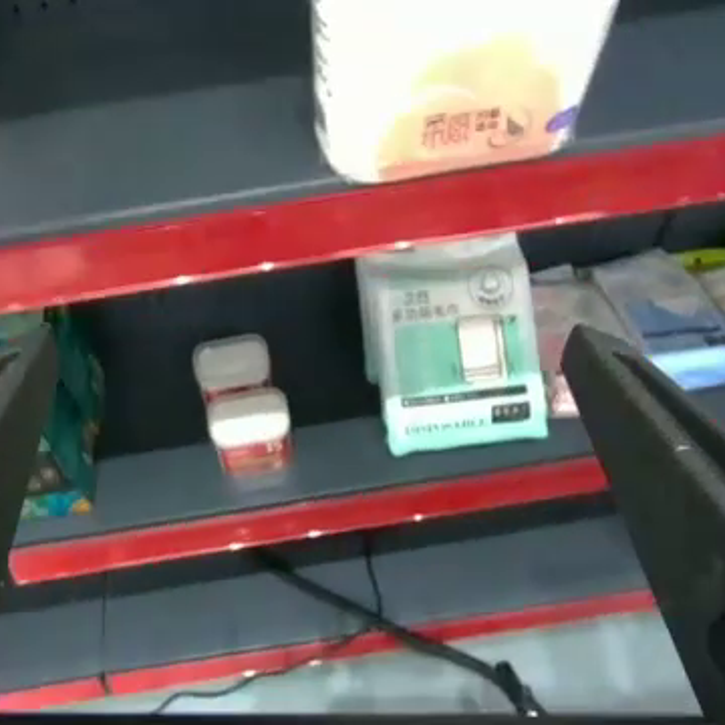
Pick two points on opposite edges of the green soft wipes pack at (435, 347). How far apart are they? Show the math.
Real size ≈ 17.7 cm
Edges: (373, 356), (535, 334)
Size in the image = sqrt((535 - 373)^2 + (356 - 334)^2) = 163 px
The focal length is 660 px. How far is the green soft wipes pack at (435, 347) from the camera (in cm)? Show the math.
Distance from the camera = focal length * real size / size in the image = 660 * 17.7 / 163 = 71.7 cm
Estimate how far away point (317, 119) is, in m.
0.398
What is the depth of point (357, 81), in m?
0.344
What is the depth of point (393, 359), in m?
0.691
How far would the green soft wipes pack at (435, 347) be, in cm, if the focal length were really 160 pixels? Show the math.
Distance from the camera = focal length * real size / size in the image = 160 * 17.7 / 163 = 17.4 cm
